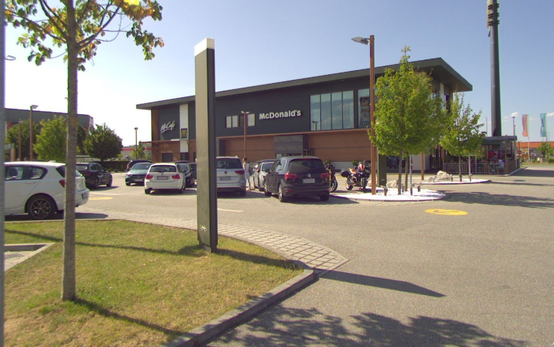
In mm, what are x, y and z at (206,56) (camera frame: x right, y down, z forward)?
(-1032, -1634, 5552)

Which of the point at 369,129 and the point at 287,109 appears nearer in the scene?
the point at 369,129

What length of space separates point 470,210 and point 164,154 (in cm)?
4841

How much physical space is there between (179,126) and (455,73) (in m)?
33.7

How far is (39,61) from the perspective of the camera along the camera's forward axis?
3.50 m

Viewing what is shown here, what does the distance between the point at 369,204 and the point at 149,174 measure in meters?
9.94

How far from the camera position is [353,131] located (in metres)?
38.5

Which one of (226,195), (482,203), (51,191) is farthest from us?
(226,195)

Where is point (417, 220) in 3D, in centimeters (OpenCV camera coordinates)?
(320, 103, 921)

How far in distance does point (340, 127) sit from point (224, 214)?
30347 millimetres

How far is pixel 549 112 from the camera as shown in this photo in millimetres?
80200

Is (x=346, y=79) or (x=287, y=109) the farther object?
(x=287, y=109)

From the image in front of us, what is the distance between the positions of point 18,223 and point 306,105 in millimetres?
34687

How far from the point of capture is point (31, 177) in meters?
10.3

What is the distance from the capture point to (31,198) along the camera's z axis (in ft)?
30.9

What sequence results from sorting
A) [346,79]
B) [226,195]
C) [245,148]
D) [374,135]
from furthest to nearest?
1. [245,148]
2. [346,79]
3. [226,195]
4. [374,135]

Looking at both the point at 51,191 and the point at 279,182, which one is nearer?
the point at 51,191

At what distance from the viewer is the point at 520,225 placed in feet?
28.4

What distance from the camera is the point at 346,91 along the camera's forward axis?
3926 cm

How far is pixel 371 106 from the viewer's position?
1490 centimetres

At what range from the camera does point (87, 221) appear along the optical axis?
899 cm

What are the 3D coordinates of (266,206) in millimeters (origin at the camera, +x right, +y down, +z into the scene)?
(-328, 974, 12097)

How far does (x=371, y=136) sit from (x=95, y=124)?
4947 cm
